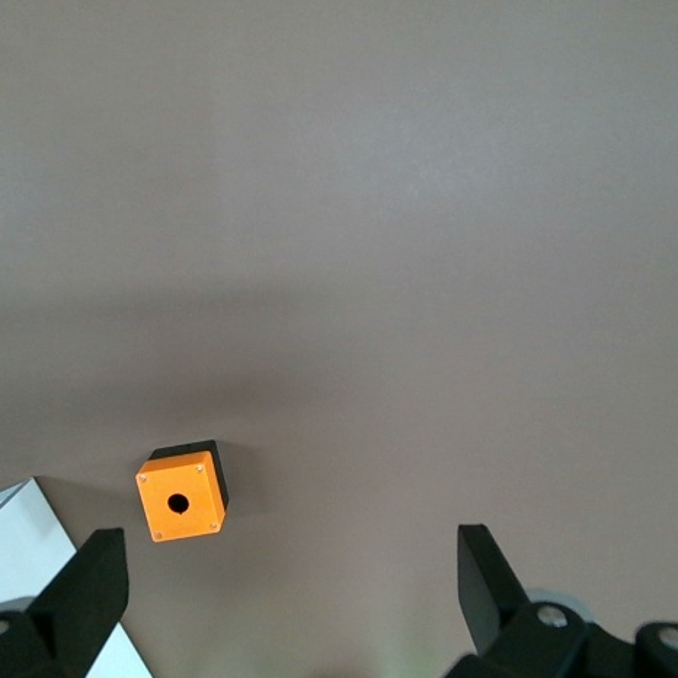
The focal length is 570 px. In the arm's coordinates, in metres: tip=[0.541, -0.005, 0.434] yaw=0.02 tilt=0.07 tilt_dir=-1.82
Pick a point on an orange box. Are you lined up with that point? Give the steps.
Orange box: pixel (182, 482)
Where the gripper would land: (322, 311)
Gap right in the picture: about -0.143 m
Gap up in the picture: about -0.164 m
Picture right, in the arm's axes = (cos(yaw), sin(yaw)) = (cos(0.02), sin(0.02)) = (1.000, 0.020)
Picture up, in the arm's axes = (-sin(yaw), cos(yaw)) = (-0.020, 1.000)
Move = gap right * picture right + gap up * picture up = -0.143 * (1.000, 0.020) + (-0.164) * (-0.020, 1.000) = (-0.140, -0.167) m
Target = tip + move = (0.541, -0.005) + (-0.140, -0.167) = (0.401, -0.172) m
Length of the move = sqrt((-0.140)^2 + (-0.167)^2) = 0.218 m
Lined up (within 0.02 m)? 0.218 >= 0.02, so no
